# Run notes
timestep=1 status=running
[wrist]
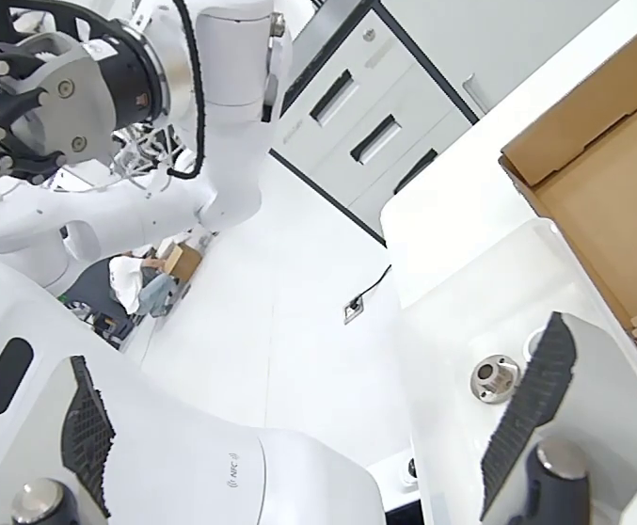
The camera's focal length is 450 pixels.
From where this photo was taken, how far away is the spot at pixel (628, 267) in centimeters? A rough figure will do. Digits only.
44
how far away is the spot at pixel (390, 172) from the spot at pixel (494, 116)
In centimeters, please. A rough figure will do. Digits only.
35
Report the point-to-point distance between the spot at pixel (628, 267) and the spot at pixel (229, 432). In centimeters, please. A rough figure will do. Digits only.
45
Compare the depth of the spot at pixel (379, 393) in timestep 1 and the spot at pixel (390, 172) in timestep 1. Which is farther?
spot at pixel (379, 393) in timestep 1
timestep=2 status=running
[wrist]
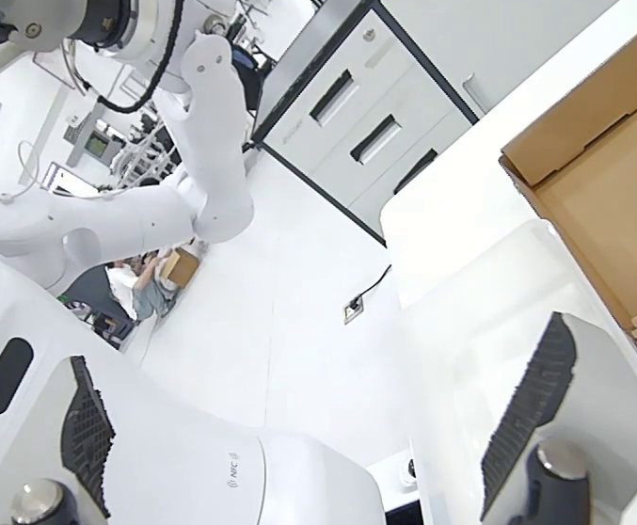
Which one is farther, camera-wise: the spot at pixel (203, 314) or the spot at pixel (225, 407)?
spot at pixel (203, 314)
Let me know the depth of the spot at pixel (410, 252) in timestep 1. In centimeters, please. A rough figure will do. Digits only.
78
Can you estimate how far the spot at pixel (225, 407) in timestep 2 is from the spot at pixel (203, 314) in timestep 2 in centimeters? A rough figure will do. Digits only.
128
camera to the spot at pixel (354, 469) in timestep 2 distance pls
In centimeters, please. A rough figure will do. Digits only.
56
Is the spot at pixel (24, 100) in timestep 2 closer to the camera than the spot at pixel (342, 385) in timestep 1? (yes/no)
no
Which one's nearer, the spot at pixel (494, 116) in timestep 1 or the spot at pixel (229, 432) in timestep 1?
spot at pixel (229, 432) in timestep 1
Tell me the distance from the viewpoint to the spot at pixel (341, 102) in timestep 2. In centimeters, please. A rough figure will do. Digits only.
100
